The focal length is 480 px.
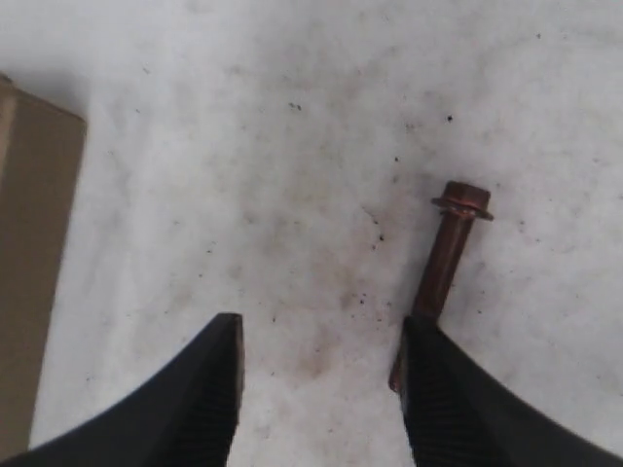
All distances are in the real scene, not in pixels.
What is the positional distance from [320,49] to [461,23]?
5.3 centimetres

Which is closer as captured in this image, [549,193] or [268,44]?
[549,193]

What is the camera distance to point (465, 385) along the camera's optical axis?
0.083 metres

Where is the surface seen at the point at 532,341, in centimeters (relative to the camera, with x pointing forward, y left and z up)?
(16.3, -7.4, -4.3)

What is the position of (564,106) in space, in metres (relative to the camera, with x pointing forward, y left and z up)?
(0.166, -0.086, 0.036)

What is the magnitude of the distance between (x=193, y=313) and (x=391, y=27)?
13.5 centimetres

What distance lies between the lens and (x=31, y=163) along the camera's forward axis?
18.4 cm

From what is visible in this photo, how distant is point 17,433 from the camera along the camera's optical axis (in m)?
0.194

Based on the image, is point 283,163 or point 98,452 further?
point 283,163

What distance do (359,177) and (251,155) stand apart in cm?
4.5

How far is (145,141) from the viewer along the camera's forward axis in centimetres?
20.4

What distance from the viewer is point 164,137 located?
0.662 ft

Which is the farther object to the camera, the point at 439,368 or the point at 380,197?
the point at 380,197

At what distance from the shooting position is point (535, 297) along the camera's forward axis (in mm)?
163

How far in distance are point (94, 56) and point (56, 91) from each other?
0.024m

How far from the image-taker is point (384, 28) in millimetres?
184

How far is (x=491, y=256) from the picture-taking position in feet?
0.550

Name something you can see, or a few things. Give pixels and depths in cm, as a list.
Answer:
- bolt (449,255): 16.1 cm
